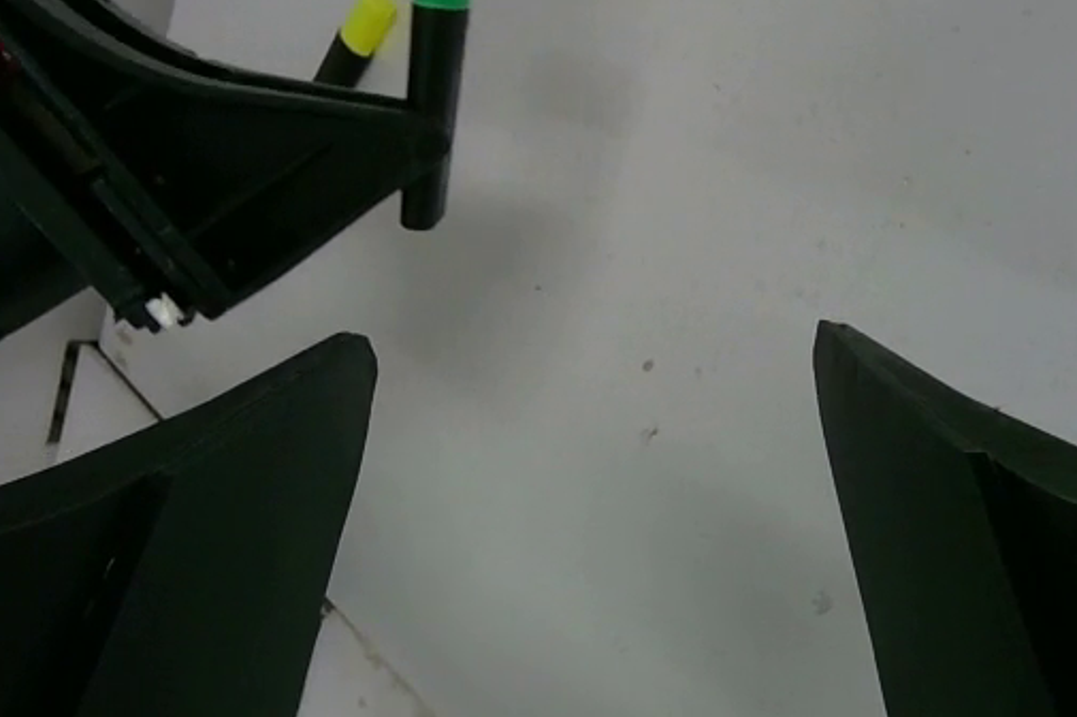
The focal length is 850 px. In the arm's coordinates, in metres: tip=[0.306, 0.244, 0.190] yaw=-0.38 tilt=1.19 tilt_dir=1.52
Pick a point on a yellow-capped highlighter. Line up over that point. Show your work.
Yellow-capped highlighter: at (367, 22)
Spot straight below the gripper: (922, 369)
Error right in the image ≈ -0.281 m
Error up in the image ≈ 0.197 m
Image right, in the arm's axes = (cos(yaw), sin(yaw)) = (cos(-0.38), sin(-0.38)) = (0.929, -0.371)
Image up, in the arm's axes = (-sin(yaw), cos(yaw)) = (0.371, 0.929)
Move = error right · image right + error up · image up = -0.281 · (0.929, -0.371) + 0.197 · (0.371, 0.929) = (-0.188, 0.287) m
Target = tip + move = (0.306, 0.244) + (-0.188, 0.287) = (0.118, 0.531) m
Distance to move = √((-0.188)² + 0.287²) = 0.343 m
Lined up to begin with (within 0.02 m)? 0.343 ≥ 0.02, so no
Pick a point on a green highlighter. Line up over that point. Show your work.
Green highlighter: at (438, 39)
Spot straight below the gripper: (922, 369)
Error right in the image ≈ -0.094 m
Error up in the image ≈ 0.099 m
Image right, in the arm's axes = (cos(yaw), sin(yaw)) = (cos(-0.38), sin(-0.38)) = (0.929, -0.371)
Image up, in the arm's axes = (-sin(yaw), cos(yaw)) = (0.371, 0.929)
Move = error right · image right + error up · image up = -0.094 · (0.929, -0.371) + 0.099 · (0.371, 0.929) = (-0.051, 0.127) m
Target = tip + move = (0.306, 0.244) + (-0.051, 0.127) = (0.255, 0.371) m
Distance to move = √((-0.051)² + 0.127²) = 0.137 m
Lined up to begin with (within 0.02 m)? 0.137 ≥ 0.02, so no
